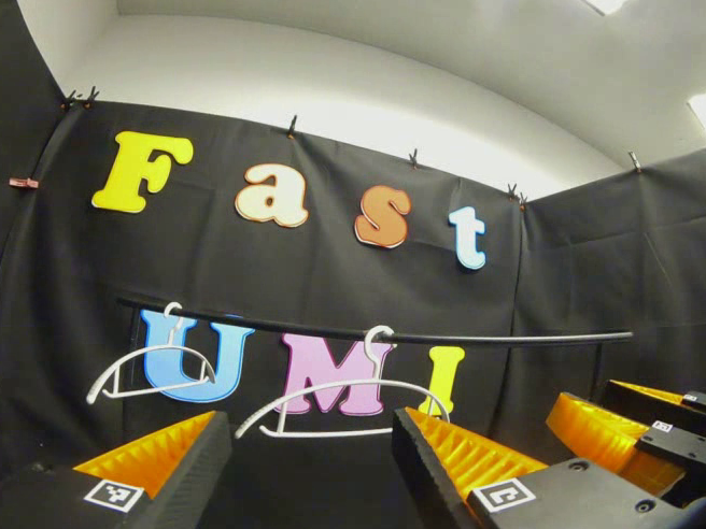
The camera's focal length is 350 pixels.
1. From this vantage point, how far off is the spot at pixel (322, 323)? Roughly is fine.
101 cm.
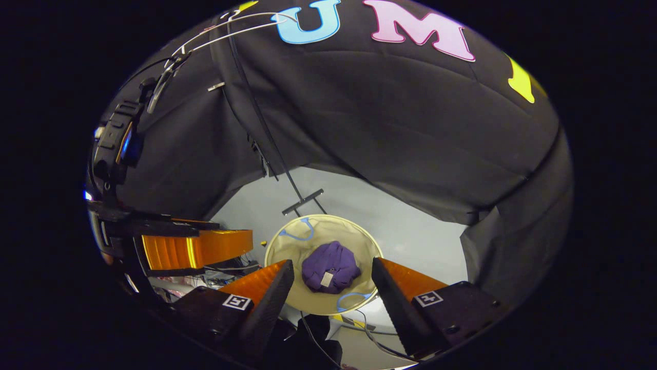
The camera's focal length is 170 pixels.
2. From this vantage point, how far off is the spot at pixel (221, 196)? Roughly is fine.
126 cm.
